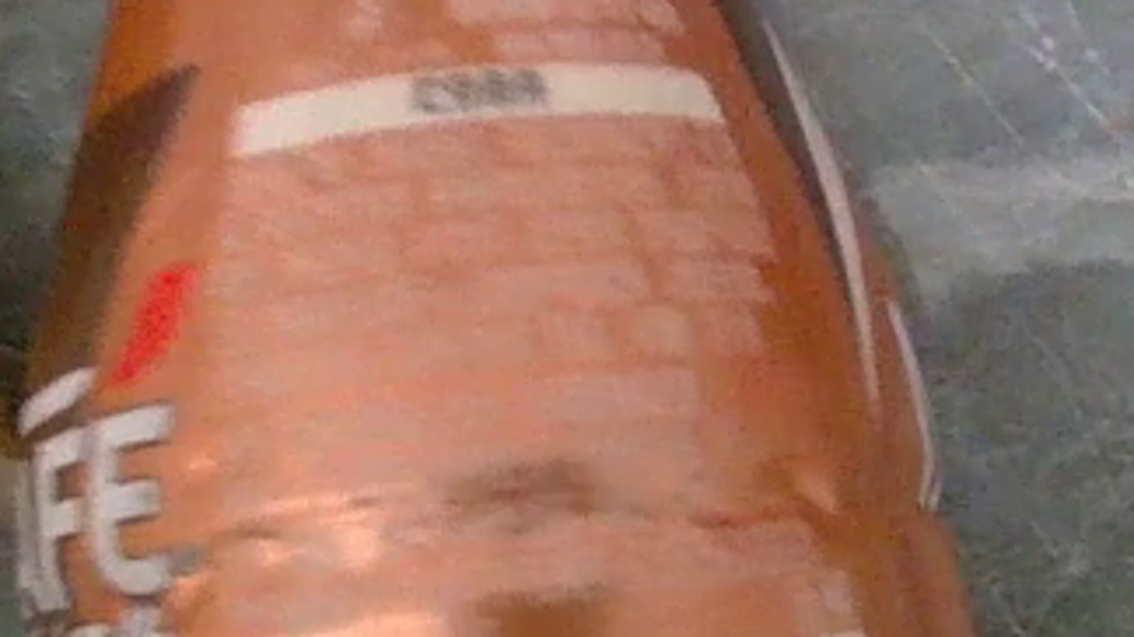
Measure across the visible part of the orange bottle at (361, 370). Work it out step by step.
Actual span ≈ 5.0 cm
Opposite edges: (34, 391), (901, 336)
Span in pixels = √((901 - 34)² + (391 - 336)²) = 869 px
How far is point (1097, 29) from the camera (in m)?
0.107
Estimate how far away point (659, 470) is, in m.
0.066
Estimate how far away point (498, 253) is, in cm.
6.9
